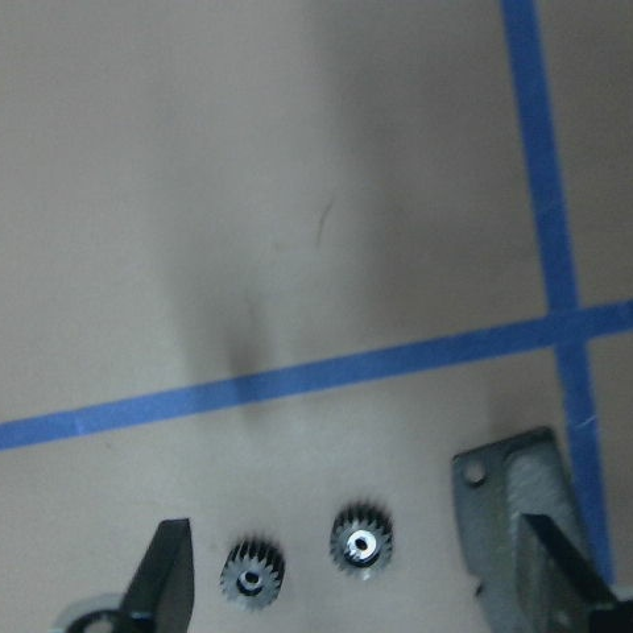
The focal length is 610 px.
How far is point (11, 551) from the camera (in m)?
0.25
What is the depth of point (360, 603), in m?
0.24
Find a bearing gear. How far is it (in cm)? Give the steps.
Position in the image: (360, 537)
Edges: (361, 504), (361, 578)
Size in pixels = 578 - 504 = 74 px
True size ≈ 2.8 cm
Distance from the camera = focal length · true size / size in pixels = 610 · 2.8 / 74 = 23.1 cm
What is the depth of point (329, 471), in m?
0.24
